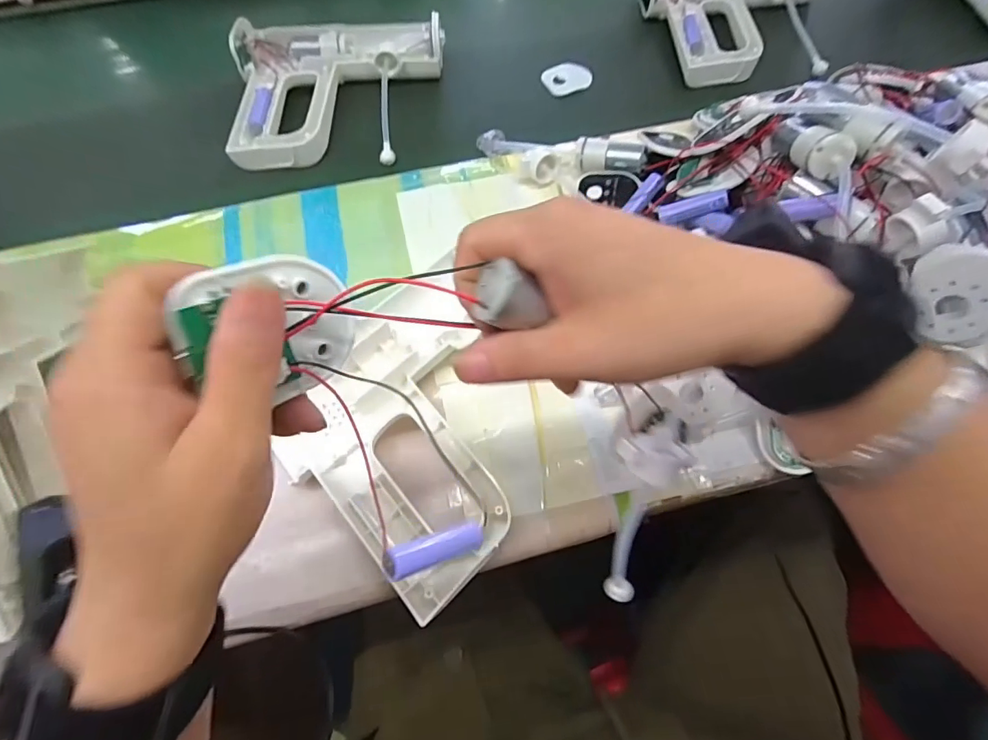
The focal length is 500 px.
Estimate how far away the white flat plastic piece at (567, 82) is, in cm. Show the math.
Edges: (543, 85), (590, 70)
True size ~ 5.5 cm
Apparent size = sqrt((590 - 543)**2 + (85 - 70)**2) = 49 px
Distance from the camera = focal length * true size / apparent size = 500 * 5.5 / 49 = 56.1 cm
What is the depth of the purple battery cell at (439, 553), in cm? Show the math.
Edges: (383, 568), (483, 531)
True size ~ 4.8 cm
Apparent size = sqrt((483 - 383)**2 + (568 - 531)**2) = 107 px
Distance from the camera = focal length * true size / apparent size = 500 * 4.8 / 107 = 22.4 cm
